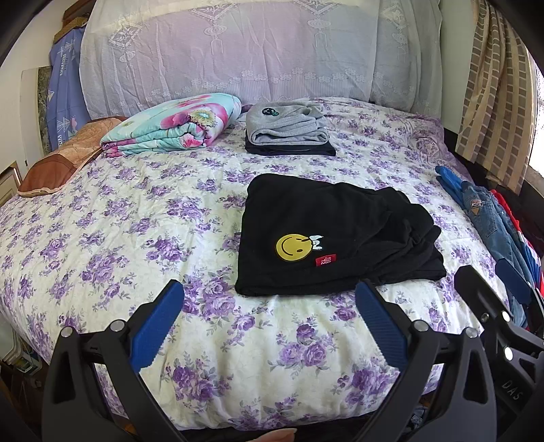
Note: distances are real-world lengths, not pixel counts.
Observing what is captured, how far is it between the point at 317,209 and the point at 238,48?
2.807 feet

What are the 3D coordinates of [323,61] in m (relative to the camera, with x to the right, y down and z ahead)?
(0.232, -0.691, 0.666)

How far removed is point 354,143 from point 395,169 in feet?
0.731

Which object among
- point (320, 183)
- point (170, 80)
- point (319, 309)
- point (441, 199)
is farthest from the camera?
point (170, 80)

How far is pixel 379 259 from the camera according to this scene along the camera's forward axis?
208 millimetres

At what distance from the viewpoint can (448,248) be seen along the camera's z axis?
0.871 feet

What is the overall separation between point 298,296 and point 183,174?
33.9 cm

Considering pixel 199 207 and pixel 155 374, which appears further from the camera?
pixel 199 207

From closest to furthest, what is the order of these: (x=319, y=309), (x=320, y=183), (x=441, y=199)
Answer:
(x=319, y=309), (x=320, y=183), (x=441, y=199)

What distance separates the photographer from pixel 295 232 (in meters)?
0.250

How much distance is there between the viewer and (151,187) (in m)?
0.367

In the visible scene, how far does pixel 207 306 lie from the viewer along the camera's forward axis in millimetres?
196

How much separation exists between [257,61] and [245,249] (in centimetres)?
86.0

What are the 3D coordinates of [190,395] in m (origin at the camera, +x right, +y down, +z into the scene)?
(-0.066, 0.144, 0.121)

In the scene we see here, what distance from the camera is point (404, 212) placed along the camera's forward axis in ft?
0.844

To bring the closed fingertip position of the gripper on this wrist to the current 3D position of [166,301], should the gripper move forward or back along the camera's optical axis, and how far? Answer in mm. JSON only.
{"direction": "back", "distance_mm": 42}

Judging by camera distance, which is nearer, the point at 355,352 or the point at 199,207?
the point at 355,352

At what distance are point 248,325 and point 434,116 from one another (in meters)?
1.219

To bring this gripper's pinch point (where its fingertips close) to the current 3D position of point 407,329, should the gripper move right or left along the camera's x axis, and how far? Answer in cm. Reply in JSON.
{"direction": "right", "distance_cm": 5.5}

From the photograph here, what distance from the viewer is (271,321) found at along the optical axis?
7.31 inches

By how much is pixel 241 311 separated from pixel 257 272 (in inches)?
1.80

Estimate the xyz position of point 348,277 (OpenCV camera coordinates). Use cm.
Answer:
(8.4, 5.7, 20.6)

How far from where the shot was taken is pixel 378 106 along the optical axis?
0.751 meters

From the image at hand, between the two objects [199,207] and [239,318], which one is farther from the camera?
[199,207]

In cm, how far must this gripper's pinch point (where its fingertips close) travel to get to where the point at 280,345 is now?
8.4

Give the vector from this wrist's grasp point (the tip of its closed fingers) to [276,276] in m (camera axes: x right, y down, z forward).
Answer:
(0.008, 0.020, 0.081)

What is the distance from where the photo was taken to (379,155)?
2.031 feet
